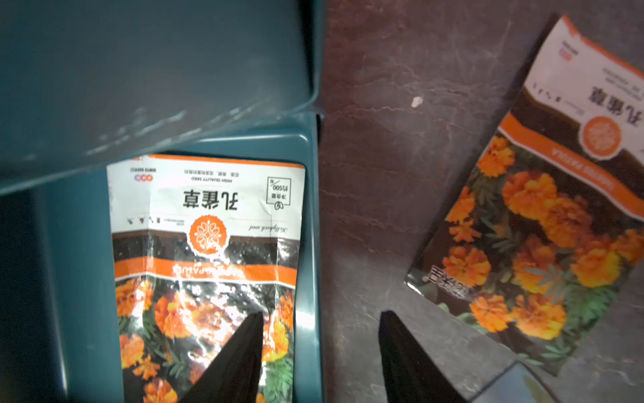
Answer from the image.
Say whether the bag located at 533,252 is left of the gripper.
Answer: nope
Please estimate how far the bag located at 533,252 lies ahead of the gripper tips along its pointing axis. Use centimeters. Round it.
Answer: Close to 5 centimeters.
